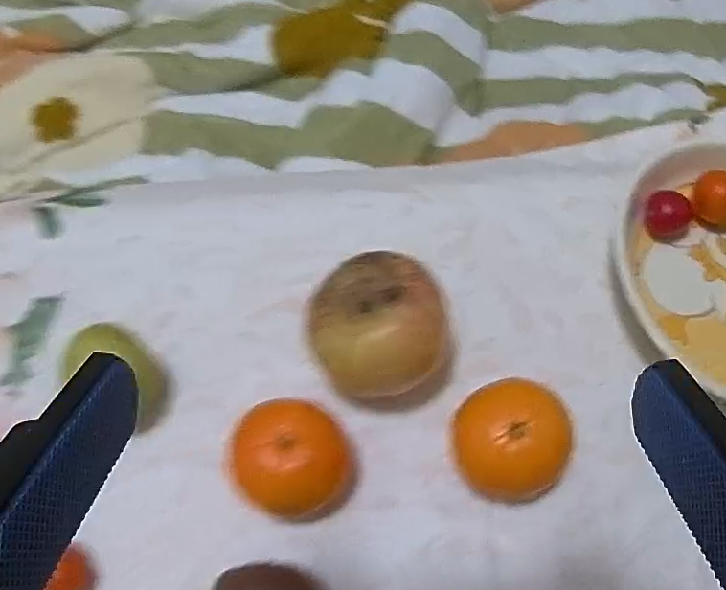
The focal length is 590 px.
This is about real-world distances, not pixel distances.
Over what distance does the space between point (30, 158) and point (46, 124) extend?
4.8 cm

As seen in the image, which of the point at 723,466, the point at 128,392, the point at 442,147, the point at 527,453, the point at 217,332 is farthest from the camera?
the point at 442,147

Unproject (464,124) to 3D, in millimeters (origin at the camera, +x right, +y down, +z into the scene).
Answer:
(115, -192, 646)

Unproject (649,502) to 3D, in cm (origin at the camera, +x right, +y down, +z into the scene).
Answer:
(14.6, 11.5, 27.1)

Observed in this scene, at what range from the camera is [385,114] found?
1.894ft

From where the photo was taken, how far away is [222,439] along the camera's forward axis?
1.000 ft

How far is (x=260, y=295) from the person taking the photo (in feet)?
1.141

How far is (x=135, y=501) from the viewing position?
28.8 centimetres

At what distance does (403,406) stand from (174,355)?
0.133m

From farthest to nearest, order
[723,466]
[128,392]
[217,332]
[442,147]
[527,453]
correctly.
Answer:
[442,147]
[217,332]
[527,453]
[128,392]
[723,466]

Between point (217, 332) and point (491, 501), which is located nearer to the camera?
point (491, 501)

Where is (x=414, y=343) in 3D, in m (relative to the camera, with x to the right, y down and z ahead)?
(0.023, 0.022, 0.270)

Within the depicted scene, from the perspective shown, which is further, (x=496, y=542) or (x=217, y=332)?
(x=217, y=332)

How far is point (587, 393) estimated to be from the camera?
0.305 meters

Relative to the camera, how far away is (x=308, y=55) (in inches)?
27.29

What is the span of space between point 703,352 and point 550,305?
98 millimetres

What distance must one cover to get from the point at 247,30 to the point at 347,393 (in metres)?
0.603

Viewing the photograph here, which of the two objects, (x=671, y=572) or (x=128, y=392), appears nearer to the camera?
(x=128, y=392)

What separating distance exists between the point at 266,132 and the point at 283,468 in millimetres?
481

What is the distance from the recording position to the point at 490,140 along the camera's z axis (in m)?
0.614

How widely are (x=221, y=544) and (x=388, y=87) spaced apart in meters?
0.474

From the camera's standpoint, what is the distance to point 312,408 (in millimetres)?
275

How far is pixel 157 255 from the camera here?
36.4 cm
